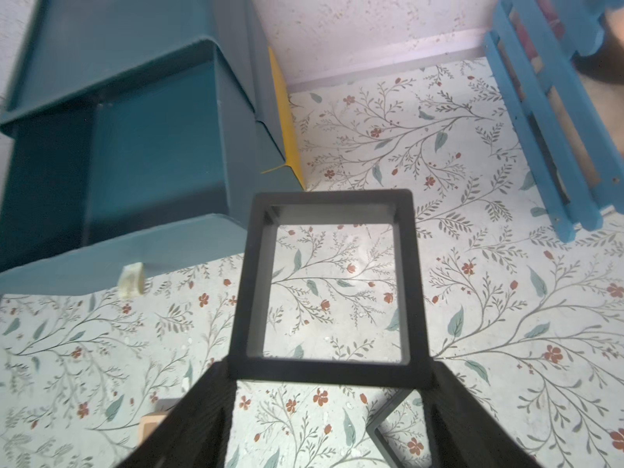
farther from camera (point [336, 145] vs point [563, 257]):
point [336, 145]
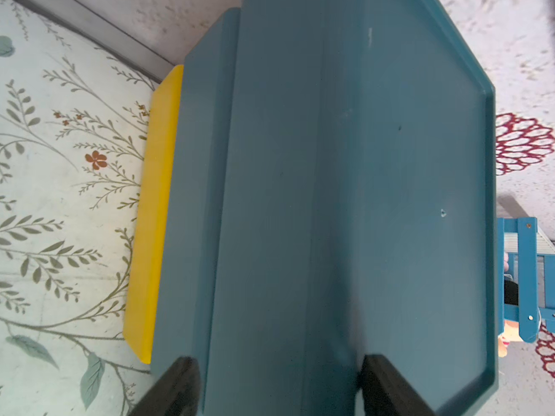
farther from camera (point [213, 75] vs point [380, 93]):
point [213, 75]
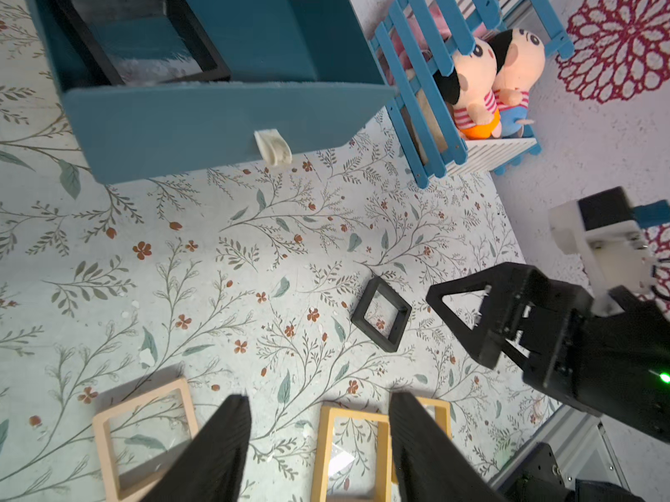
farther from camera (point [398, 306] vs point [271, 157]):
point [398, 306]
